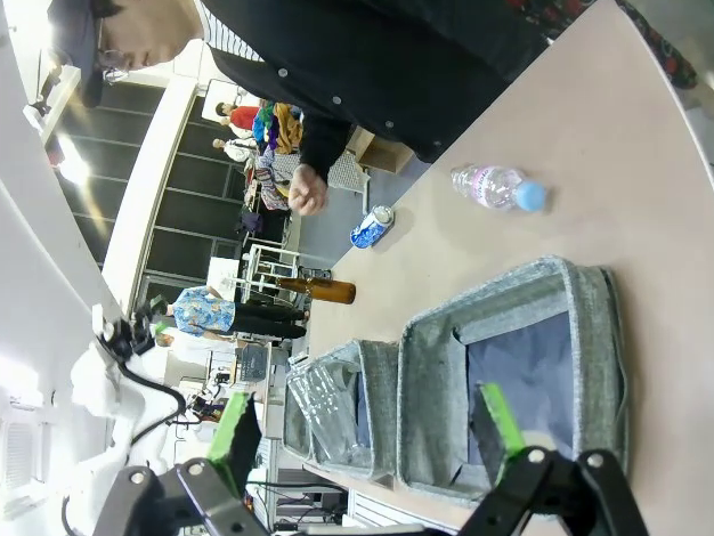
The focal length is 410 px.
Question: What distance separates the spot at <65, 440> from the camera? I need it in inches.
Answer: Maybe 117.4in.

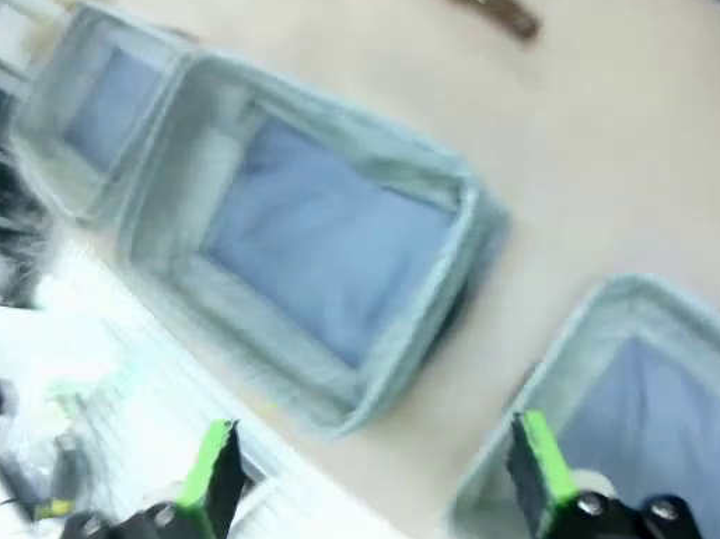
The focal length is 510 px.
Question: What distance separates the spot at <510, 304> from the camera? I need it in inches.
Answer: Maybe 15.5in.

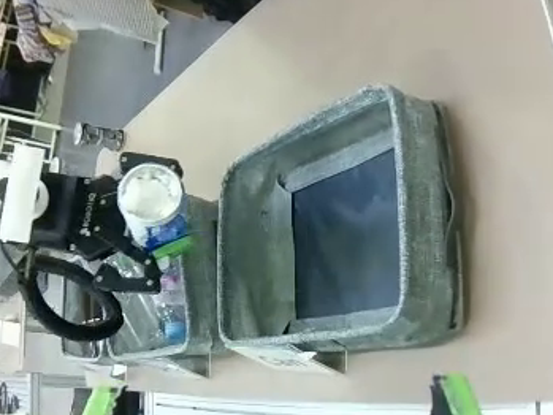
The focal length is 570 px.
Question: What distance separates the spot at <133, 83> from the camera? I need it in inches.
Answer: Maybe 143.8in.

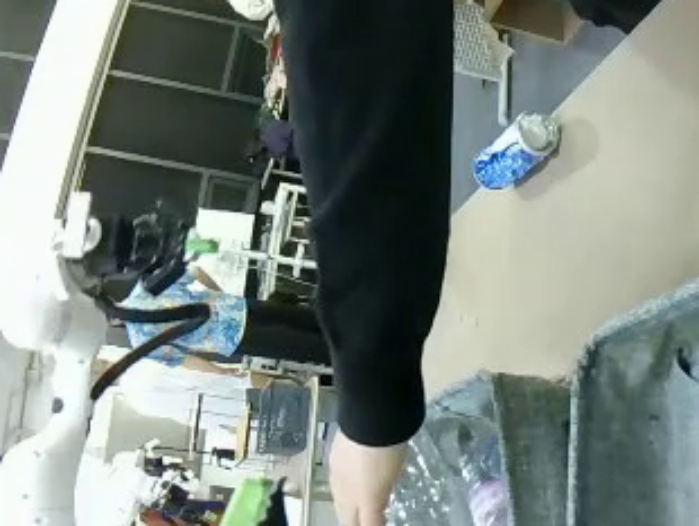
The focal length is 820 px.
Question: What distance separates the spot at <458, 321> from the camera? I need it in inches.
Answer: Maybe 41.1in.

